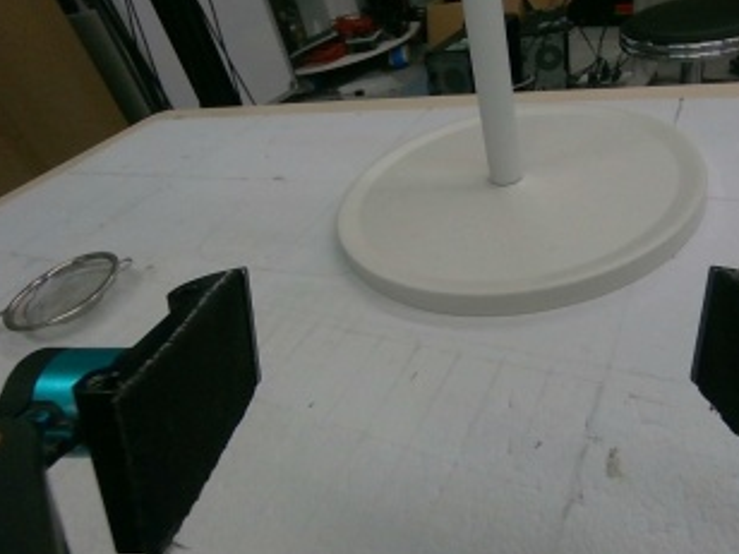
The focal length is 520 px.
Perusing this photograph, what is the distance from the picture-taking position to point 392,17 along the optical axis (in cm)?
292.0

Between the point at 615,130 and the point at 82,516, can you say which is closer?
the point at 82,516

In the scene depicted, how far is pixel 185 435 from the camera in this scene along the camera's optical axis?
7.4 cm

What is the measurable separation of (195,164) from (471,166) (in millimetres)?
291

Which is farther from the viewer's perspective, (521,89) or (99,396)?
(521,89)

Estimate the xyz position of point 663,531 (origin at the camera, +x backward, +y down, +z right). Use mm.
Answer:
(-141, 73, 84)

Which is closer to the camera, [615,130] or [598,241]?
[598,241]

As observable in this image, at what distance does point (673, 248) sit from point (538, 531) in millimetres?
143

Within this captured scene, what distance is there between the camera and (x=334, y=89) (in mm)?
2772

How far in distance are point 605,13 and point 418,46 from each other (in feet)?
3.248

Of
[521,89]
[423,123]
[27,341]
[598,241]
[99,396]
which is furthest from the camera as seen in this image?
[521,89]

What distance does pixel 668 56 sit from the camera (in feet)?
3.350

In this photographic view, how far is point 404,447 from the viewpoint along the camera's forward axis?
0.191 metres

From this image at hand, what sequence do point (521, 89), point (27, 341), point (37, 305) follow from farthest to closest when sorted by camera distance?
1. point (521, 89)
2. point (37, 305)
3. point (27, 341)

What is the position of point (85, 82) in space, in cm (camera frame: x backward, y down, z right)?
(-196.6, -70.1, -101.5)

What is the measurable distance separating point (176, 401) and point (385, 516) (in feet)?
0.397

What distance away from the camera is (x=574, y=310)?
0.218 meters

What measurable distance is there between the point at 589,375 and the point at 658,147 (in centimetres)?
16.4

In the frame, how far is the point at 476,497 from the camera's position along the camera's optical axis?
0.547 ft

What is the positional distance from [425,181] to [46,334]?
0.245 metres

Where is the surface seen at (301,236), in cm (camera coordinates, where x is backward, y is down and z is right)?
(-33.8, -2.6, -4.2)

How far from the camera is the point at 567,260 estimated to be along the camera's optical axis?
22.7 centimetres

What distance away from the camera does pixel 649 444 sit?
16.2 centimetres
